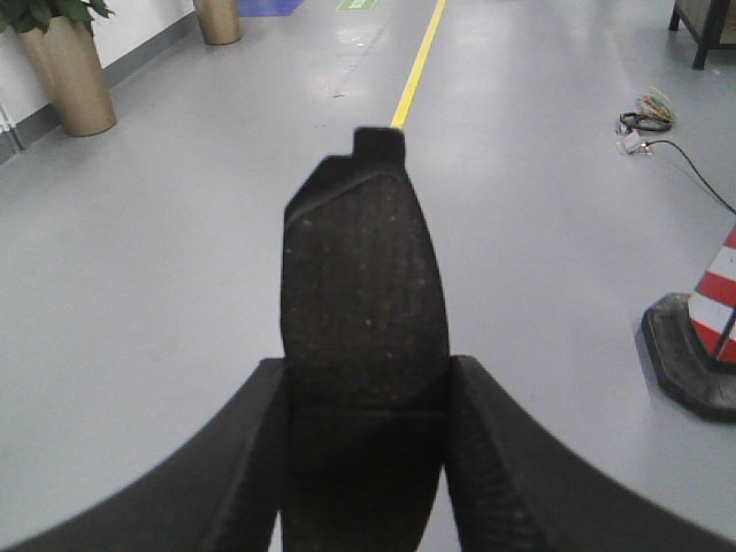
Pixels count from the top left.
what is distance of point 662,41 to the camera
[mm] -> 3159mm.
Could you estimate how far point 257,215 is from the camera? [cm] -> 205.5cm.
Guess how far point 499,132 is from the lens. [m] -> 2.456m.
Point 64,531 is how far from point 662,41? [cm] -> 372.0cm.
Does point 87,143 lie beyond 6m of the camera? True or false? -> False.
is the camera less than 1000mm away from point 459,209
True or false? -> False.
